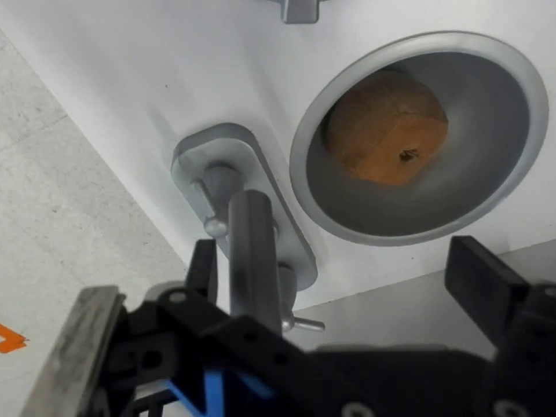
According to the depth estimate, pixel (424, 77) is thirty centimetres from the camera.
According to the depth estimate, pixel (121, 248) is ninety-two centimetres from the camera.
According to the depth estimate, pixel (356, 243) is thirty-six centimetres from the camera.
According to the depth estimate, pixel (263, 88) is twenty-seven centimetres from the camera.
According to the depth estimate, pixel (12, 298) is ninety-four centimetres from the camera.
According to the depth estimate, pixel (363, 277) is thirty-nine centimetres from the camera.
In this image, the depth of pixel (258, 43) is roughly twenty-five centimetres.
